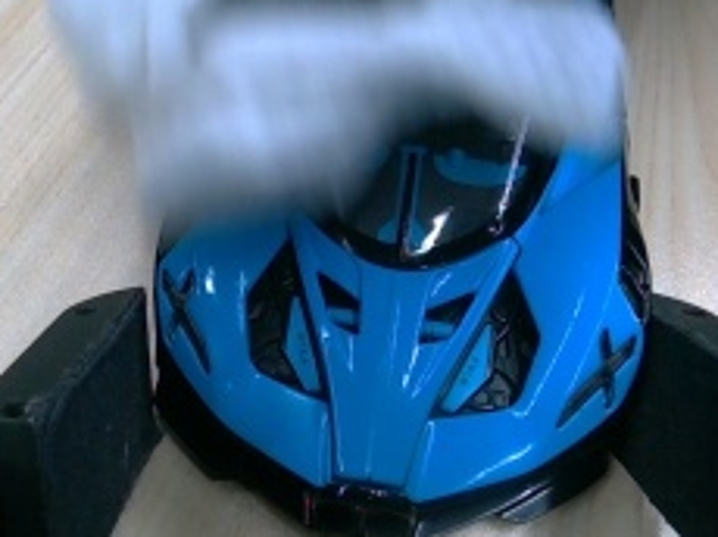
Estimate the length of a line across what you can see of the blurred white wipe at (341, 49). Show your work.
Real size ~ 6.1 cm
Edge pixels: (81, 79), (608, 19)
Size in the image = sqrt((608 - 81)**2 + (79 - 19)**2) = 530 px
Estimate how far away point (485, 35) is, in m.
0.061
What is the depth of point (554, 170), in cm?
8.5
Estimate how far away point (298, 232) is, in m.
0.085
